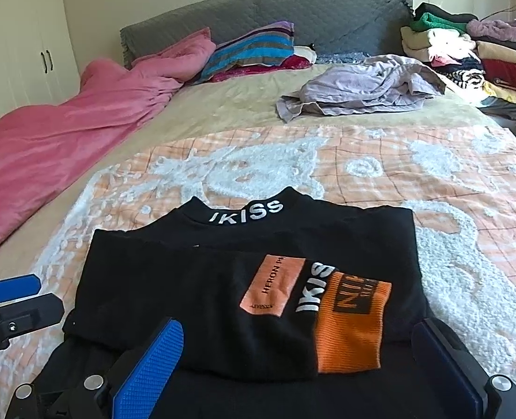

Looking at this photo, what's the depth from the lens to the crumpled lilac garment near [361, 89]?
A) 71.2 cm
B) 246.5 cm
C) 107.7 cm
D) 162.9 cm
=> A
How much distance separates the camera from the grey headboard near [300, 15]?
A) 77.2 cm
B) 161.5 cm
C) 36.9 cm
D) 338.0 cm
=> B
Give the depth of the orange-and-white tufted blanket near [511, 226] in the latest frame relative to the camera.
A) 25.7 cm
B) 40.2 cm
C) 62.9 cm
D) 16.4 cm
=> A
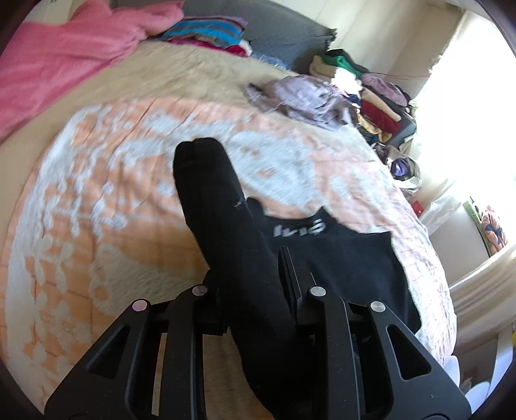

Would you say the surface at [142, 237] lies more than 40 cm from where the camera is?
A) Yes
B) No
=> B
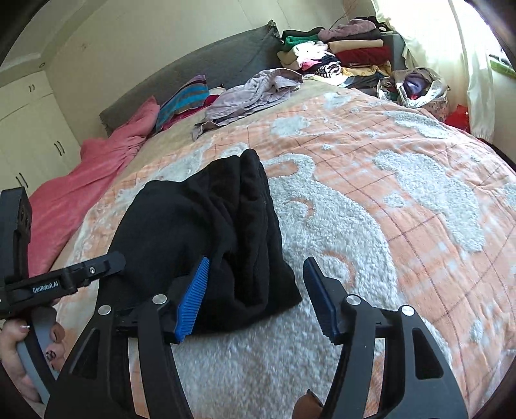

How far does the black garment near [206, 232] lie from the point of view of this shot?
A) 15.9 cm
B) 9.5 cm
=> A
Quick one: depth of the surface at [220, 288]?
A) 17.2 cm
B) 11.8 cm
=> B
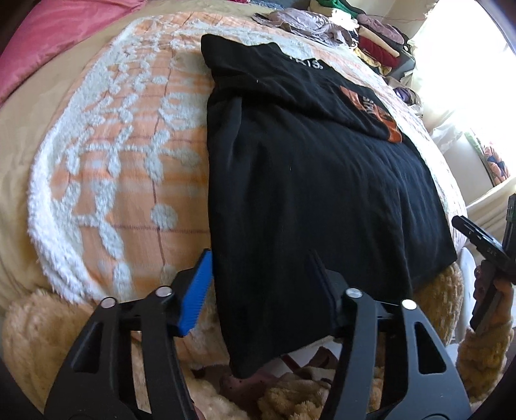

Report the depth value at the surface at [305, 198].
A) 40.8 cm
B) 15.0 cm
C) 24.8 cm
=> B
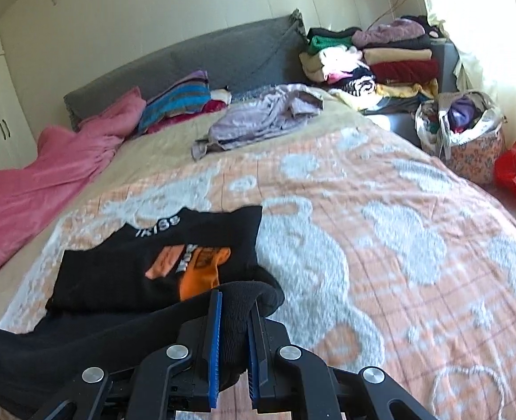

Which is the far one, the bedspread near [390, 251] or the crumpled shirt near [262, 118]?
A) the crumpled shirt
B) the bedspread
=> A
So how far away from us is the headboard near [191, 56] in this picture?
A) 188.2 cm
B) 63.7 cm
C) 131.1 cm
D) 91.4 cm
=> A
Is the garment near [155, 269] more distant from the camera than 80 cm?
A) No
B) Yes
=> A
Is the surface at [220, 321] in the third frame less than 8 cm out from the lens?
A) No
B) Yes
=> A
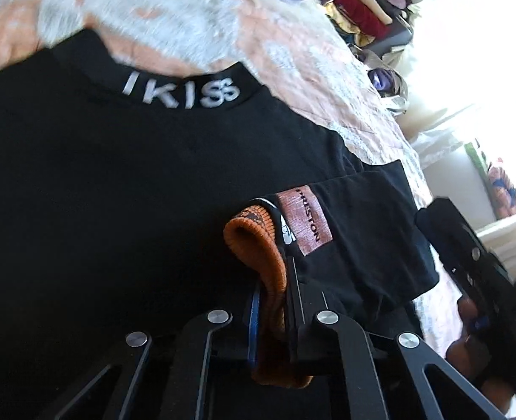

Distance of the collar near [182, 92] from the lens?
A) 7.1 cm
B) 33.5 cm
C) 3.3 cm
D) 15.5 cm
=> D
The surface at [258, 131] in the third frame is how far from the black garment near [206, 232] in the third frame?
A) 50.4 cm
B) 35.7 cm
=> B
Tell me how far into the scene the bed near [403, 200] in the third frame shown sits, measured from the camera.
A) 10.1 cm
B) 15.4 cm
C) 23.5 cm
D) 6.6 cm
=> B
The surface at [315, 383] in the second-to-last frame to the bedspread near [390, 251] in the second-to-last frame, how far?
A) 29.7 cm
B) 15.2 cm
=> A
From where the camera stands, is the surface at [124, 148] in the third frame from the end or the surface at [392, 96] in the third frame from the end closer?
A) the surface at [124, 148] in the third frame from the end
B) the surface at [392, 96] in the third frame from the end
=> A
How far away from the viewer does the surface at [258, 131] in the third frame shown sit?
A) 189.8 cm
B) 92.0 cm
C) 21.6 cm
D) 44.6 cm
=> D
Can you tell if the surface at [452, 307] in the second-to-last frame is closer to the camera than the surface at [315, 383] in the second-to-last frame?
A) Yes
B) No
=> B
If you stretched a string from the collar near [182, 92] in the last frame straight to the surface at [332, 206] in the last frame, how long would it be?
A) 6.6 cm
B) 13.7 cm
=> B
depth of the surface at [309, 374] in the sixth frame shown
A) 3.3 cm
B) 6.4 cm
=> B
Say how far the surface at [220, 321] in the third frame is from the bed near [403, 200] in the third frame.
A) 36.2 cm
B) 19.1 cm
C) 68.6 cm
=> B
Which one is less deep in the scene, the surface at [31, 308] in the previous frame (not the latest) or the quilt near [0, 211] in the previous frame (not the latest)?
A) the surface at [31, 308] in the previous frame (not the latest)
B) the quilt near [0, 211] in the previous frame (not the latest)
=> A
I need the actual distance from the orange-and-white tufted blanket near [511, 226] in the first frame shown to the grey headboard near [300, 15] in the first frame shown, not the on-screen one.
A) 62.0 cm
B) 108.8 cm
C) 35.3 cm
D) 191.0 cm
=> D
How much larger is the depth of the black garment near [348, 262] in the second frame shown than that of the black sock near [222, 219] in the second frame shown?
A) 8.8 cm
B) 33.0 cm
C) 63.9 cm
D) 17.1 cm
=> D
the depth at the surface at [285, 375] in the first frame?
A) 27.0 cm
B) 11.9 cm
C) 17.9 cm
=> C
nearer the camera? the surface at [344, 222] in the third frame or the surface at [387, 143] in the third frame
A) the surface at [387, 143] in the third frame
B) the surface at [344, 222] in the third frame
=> B
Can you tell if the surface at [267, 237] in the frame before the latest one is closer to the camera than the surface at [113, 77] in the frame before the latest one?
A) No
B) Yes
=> B
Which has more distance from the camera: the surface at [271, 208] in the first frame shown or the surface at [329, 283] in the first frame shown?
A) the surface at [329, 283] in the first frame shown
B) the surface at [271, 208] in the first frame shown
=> B
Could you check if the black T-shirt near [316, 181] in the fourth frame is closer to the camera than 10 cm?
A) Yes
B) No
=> B
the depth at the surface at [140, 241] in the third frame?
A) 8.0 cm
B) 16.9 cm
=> B
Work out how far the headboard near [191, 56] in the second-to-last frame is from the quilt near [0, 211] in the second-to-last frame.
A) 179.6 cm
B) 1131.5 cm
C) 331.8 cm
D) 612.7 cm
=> A
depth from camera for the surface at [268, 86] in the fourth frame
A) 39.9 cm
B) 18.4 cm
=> B
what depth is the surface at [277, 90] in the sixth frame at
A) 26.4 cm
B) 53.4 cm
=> A
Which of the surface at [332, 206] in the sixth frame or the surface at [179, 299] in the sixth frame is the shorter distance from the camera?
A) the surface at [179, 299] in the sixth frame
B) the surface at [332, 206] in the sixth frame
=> A
